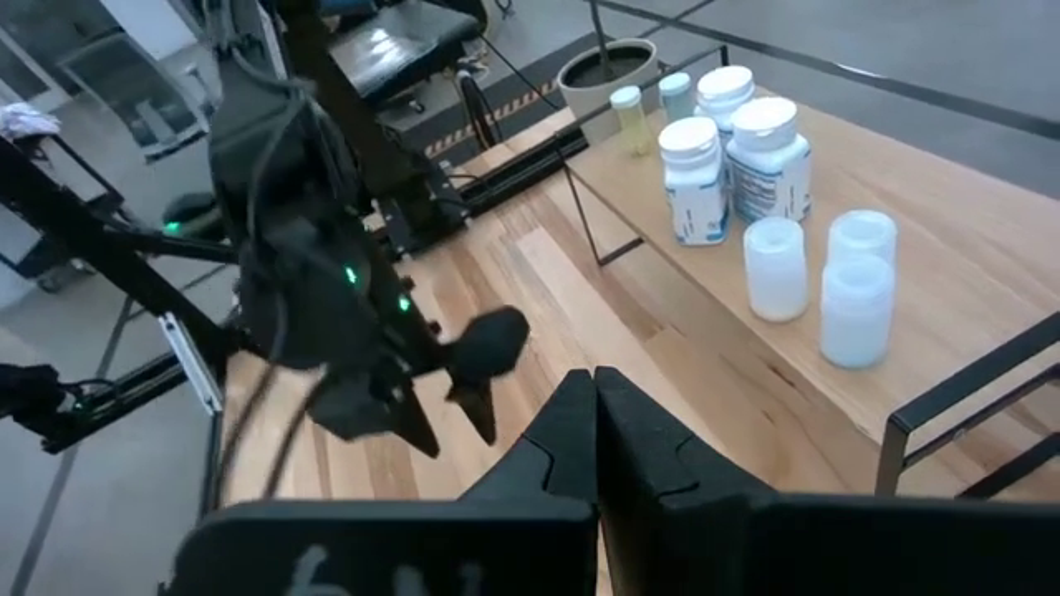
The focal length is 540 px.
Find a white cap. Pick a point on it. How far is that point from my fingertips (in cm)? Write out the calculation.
Where the fingertips would meet: pixel (590, 394), depth ~ 10.9 cm
White cap: pixel (774, 239), depth ~ 30.6 cm
Forward = object depth - fingertip depth = 30.6 - 10.9 = 19.7 cm
Right of the fingertips ~ 12.5 cm
Down from the fingertips ~ -5.5 cm
Total distance = sqrt(forward**2 + right**2 + down**2) = sqrt(19.7**2 + 12.5**2 + (-5.5)**2) = 24.0 cm
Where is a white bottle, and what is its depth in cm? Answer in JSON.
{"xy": [767, 149], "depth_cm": 35.1}
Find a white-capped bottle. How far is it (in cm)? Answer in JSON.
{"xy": [858, 273], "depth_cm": 27.0}
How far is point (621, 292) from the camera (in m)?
0.614
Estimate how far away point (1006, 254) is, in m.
0.314
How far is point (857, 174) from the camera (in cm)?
39.9
